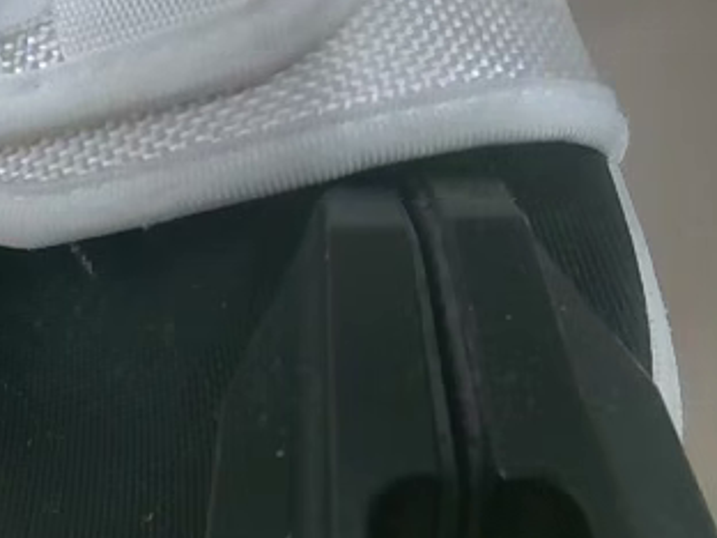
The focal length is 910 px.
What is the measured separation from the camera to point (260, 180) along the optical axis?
0.286 feet

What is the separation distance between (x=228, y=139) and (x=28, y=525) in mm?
49

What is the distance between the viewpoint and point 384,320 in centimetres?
6.5

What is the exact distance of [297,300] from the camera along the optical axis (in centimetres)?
6.8

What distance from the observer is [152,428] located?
97mm

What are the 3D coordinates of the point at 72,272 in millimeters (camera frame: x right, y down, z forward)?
(-33, 0, 104)

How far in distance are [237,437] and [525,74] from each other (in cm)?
5.4

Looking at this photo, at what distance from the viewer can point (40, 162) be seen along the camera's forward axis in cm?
8.8

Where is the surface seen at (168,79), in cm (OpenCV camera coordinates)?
(-1.8, -1.8, 8.3)

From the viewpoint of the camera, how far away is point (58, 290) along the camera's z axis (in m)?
0.10

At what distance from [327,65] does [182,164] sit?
0.02 meters

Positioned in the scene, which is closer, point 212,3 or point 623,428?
point 623,428

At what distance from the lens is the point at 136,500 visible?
9.7 cm

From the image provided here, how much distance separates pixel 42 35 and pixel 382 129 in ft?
0.11

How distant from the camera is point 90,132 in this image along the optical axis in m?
0.09

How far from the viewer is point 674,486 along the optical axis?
2.35 inches

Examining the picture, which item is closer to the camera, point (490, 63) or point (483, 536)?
point (483, 536)

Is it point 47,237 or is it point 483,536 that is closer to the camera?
point 483,536

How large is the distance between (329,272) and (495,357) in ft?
0.04

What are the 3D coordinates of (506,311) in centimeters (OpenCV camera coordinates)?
(1.1, 0.3, 6.7)
